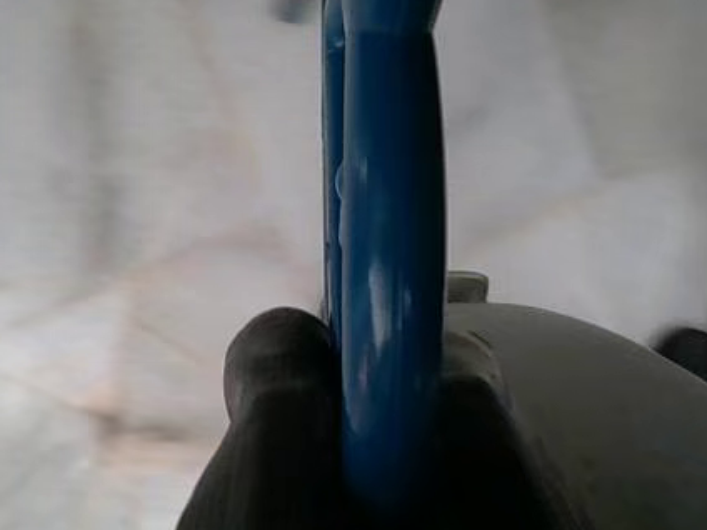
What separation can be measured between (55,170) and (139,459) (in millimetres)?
271

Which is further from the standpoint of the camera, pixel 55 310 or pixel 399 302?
pixel 55 310

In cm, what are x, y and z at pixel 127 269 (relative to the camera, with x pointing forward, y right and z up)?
(59.7, -20.2, -0.4)

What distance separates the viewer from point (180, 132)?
595 mm

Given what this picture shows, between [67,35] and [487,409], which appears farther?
[67,35]

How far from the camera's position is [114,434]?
0.605 metres

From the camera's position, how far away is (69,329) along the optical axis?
1.964ft

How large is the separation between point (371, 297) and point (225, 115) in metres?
0.563

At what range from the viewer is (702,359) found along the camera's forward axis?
2.004 ft

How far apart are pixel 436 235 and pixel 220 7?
23.17 inches

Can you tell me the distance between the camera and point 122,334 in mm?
599

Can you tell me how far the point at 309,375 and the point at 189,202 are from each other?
54.5cm

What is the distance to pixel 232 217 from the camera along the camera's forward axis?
59.8 cm

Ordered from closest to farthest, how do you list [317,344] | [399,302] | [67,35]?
[399,302]
[317,344]
[67,35]

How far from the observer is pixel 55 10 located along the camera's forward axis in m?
0.594

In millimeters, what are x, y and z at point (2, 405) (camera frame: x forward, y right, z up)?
(601, -325, -130)

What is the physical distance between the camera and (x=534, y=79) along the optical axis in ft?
2.003
